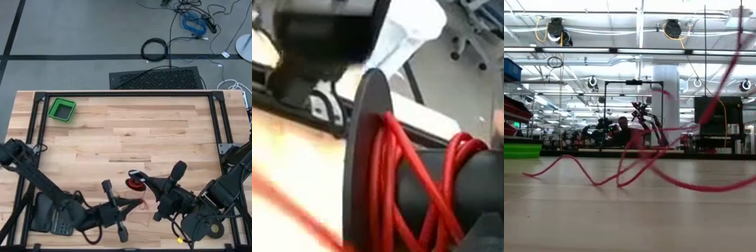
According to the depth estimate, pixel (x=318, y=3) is 17.0 centimetres from the camera.
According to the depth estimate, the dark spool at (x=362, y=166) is 11.5 centimetres from the camera.
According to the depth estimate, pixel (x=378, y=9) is 18.2 centimetres from the camera.
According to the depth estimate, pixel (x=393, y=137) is 12.7 centimetres from the camera.
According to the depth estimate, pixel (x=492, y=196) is 11.1 centimetres from the camera.
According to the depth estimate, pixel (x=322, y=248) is 55.3 centimetres from the camera.
